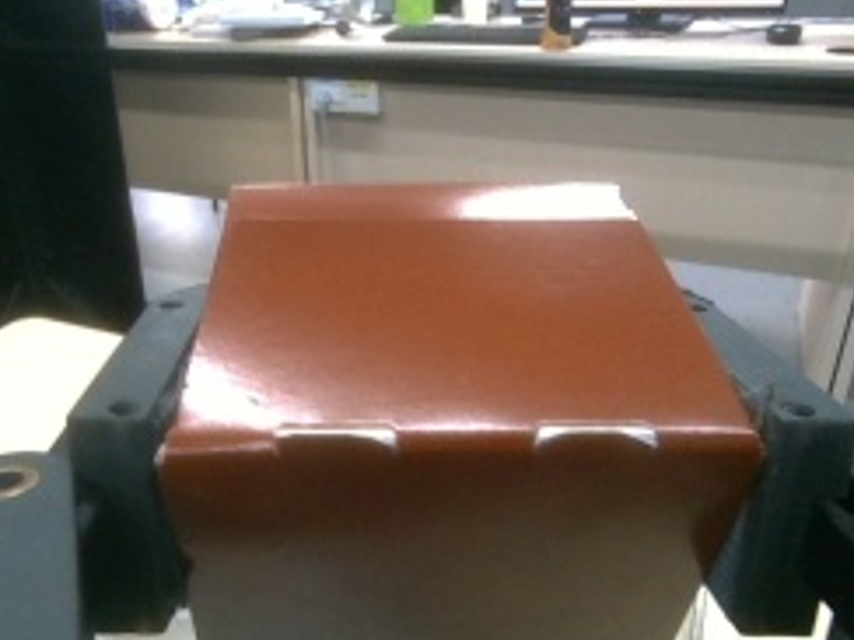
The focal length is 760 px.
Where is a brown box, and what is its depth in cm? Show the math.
Pixel: (460, 459)
Opposite edges: (166, 444), (761, 444)
Size in the image = 761 − 166 = 595 px
Real size ≈ 5.3 cm
Depth = focal length × real size ÷ size in the image = 760 × 5.3 ÷ 595 = 6.8 cm
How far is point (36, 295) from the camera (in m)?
1.63
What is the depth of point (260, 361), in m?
0.07
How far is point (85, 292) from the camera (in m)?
1.67
